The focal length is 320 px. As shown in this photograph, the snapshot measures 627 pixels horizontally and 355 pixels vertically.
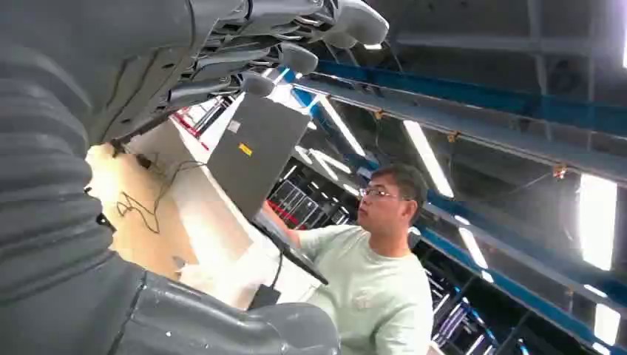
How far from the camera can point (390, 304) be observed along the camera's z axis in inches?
34.65

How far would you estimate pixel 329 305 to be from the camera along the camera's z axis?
0.96 meters

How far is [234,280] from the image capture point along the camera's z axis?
647 mm

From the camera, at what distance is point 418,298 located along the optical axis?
2.890 feet

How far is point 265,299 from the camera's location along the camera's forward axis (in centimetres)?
64.1

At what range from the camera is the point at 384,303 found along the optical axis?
0.89 m

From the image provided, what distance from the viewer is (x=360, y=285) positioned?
941 mm

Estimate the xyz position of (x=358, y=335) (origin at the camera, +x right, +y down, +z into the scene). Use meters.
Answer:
(0.130, 0.433, 0.890)

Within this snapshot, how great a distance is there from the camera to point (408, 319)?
838 millimetres

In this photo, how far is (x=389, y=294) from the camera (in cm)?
89.4
